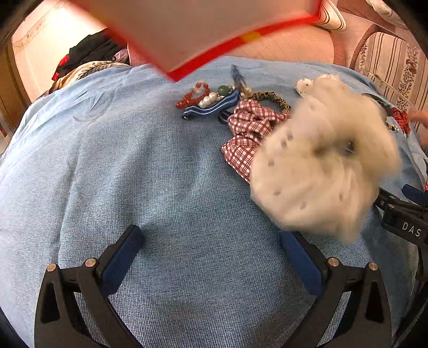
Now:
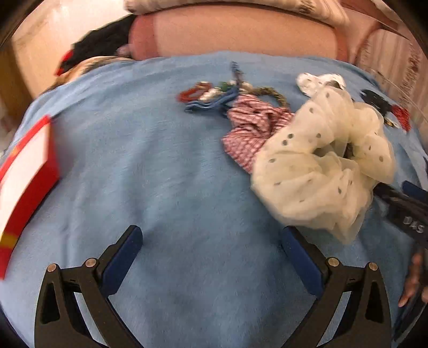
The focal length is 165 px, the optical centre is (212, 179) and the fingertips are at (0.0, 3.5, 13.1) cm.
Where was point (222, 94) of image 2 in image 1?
[222, 99]
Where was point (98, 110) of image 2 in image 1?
[93, 116]
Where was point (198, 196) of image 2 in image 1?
[196, 205]
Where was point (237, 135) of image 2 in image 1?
[238, 143]
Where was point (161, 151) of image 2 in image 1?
[157, 159]
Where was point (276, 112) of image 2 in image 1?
[279, 118]
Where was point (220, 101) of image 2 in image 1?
[219, 106]
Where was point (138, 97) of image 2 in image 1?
[134, 102]
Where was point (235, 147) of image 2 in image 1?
[236, 157]
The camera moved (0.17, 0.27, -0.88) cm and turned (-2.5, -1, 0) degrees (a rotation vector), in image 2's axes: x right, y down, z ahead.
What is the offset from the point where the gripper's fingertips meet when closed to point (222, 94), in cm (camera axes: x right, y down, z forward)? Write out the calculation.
Match in image 1: (222, 99)
Lens distortion: too large to triangulate
Depth ~ 16.4 cm
Right of the camera ~ 1.1 cm
Down from the camera ~ -9.3 cm
From the fingertips = (right, down, depth) - fingertips = (1.1, -9.3, 16.4) - (0.0, 3.5, 13.1) = (1.1, -12.8, 3.3) cm
Would closing now pinch that exact spot? no
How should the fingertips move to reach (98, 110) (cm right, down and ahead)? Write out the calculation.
Match in image 1: (93, 116)
Lens distortion: too large to triangulate
Depth ~ 20.7 cm
Right of the camera ~ -19.0 cm
Down from the camera ~ -11.4 cm
From the fingertips = (right, down, depth) - fingertips = (-19.0, -11.4, 20.7) - (0.0, 3.5, 13.1) = (-19.0, -14.9, 7.6) cm
Would closing now pinch that exact spot? no
